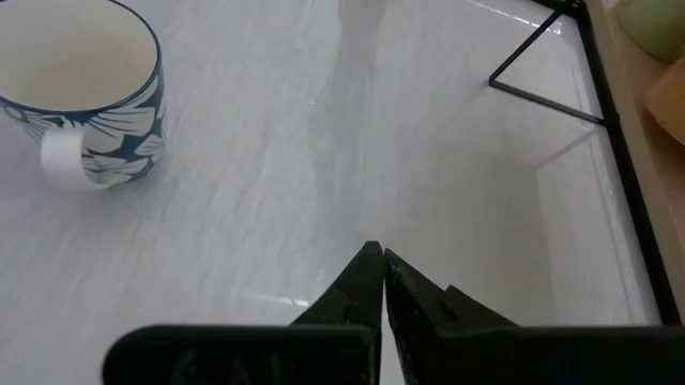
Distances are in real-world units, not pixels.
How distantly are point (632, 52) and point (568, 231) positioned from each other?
0.628 feet

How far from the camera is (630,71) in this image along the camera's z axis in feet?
0.902

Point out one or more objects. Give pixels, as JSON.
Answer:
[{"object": "blue-flowered mug", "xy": [79, 102]}]

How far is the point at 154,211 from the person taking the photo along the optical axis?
0.266 meters

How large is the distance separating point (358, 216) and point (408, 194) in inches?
2.39

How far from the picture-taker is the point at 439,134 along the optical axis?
389 millimetres

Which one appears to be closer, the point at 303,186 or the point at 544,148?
the point at 303,186

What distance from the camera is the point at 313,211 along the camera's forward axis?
1.004ft

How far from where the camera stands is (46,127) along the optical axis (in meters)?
0.172

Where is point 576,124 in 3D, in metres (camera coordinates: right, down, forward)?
(0.321, -0.097, 0.473)

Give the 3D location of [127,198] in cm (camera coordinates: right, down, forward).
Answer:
(-16.5, 0.3, 26.4)

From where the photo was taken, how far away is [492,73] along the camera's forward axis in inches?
18.22

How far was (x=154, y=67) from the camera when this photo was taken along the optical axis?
0.643ft

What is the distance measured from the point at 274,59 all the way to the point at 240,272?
0.728ft

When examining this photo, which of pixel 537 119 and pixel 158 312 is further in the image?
pixel 537 119

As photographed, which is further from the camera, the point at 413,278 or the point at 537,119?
the point at 537,119

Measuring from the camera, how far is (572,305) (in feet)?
1.151

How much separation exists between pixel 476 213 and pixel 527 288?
87 millimetres
